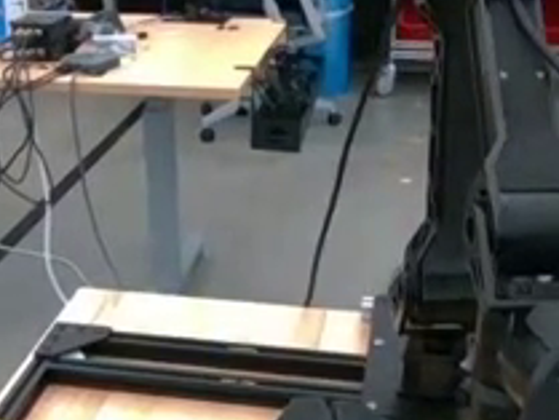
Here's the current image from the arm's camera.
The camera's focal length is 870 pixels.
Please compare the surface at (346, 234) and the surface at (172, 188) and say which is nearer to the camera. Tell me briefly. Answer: The surface at (172, 188), by the look of it.
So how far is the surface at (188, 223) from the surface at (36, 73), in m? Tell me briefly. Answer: Best guess: 1.14 m.
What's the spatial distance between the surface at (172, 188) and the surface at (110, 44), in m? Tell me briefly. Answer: Close to 0.48 m.
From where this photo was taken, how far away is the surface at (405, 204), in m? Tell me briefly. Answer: The surface at (405, 204) sits about 3.31 m away.
